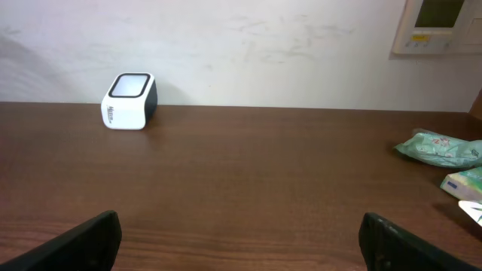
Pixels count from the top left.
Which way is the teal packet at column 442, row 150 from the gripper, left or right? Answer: right
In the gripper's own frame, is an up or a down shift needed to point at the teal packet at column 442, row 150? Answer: down
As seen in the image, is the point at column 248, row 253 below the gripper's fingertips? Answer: yes
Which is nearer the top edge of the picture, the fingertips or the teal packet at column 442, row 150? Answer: the teal packet at column 442, row 150
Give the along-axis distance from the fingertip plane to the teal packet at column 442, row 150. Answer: around 27.3 centimetres
